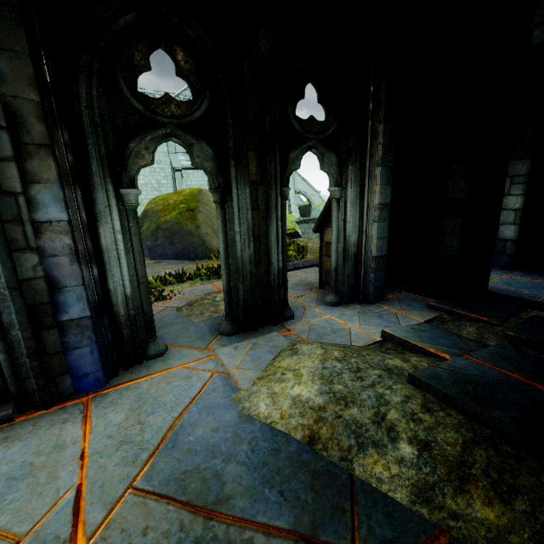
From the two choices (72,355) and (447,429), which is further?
(72,355)

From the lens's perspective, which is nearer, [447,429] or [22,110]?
[447,429]

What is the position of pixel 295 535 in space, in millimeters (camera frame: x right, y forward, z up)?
(145, 1688, -1637)

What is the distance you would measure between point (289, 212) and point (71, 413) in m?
35.1

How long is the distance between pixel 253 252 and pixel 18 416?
3204mm

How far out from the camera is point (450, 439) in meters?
2.05

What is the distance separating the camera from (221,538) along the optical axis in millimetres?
1688

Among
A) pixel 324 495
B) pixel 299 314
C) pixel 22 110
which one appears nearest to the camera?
pixel 324 495

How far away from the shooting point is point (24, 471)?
2.17m

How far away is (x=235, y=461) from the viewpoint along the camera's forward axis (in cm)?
218

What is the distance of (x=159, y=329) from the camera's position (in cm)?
456

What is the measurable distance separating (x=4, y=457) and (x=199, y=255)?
33.6ft

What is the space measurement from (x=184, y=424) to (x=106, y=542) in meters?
0.94

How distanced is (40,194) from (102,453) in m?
2.38

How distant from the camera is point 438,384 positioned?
7.84ft

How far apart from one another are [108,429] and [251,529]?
163 cm

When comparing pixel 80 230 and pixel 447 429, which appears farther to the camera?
pixel 80 230

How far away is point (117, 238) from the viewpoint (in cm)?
315

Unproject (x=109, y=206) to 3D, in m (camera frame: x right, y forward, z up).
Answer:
(-1.83, 3.06, 0.74)

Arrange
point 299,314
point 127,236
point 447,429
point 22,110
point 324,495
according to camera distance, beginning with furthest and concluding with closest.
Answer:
point 299,314, point 127,236, point 22,110, point 447,429, point 324,495

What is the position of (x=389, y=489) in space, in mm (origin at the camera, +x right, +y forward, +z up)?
(832, 1922, -1534)

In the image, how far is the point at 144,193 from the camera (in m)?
24.5

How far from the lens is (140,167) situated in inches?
128
